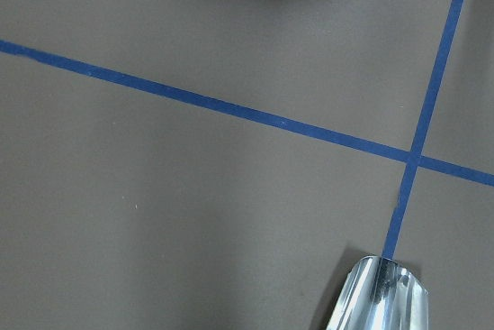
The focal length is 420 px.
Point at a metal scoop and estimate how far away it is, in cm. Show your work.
Location: (381, 310)
Endpoints: (337, 301), (426, 301)
Size in the image = 426 - 337 = 89 px
Real size ≈ 7.5 cm
Depth = focal length × real size / size in the image = 420 × 7.5 / 89 = 35.4 cm
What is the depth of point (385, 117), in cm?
36.2
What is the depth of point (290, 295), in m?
0.36
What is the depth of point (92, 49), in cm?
35.3
